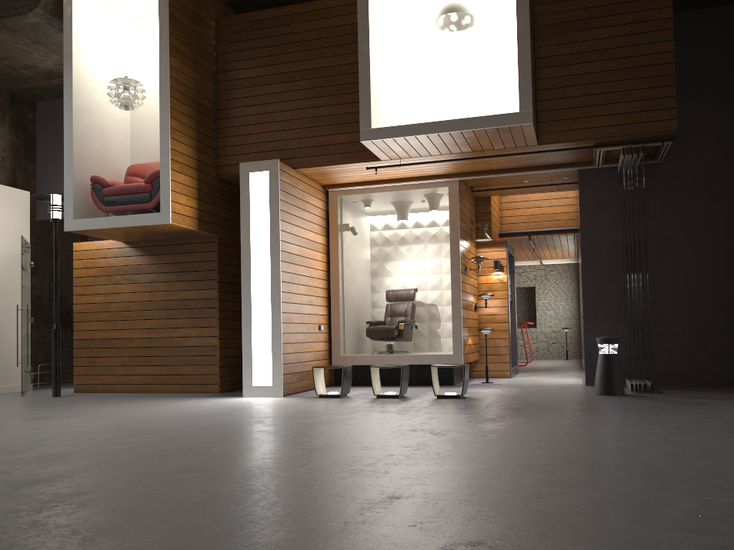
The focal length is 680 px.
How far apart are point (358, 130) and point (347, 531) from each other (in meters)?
7.17

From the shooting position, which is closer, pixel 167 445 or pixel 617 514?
pixel 617 514

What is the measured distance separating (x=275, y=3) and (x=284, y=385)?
5710 millimetres

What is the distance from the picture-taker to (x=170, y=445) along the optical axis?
4911 millimetres

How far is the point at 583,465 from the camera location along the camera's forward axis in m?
3.84

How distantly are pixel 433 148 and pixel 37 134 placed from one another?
25.7 ft

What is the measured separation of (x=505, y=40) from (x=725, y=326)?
4841 mm

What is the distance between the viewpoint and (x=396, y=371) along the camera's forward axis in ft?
33.6

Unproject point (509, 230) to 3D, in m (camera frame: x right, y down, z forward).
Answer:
(2.68, -0.83, 12.83)

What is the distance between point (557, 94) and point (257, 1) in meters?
4.76

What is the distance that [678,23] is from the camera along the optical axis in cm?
942

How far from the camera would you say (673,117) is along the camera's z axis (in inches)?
316

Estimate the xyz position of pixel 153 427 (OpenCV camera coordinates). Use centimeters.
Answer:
(-188, 135, 598)

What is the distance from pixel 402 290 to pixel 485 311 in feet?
4.76

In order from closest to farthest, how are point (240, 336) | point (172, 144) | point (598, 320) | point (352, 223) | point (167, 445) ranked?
1. point (167, 445)
2. point (172, 144)
3. point (598, 320)
4. point (240, 336)
5. point (352, 223)

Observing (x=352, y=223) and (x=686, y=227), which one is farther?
(x=352, y=223)

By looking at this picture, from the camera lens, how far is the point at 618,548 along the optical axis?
2352mm

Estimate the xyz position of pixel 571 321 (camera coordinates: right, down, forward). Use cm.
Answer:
(558, 128, 1851)

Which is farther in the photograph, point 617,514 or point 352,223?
point 352,223

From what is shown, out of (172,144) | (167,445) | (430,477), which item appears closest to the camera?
(430,477)

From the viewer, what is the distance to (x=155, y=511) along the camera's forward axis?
303 centimetres

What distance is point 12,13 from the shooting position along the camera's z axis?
9.24m

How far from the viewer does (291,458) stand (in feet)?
14.0
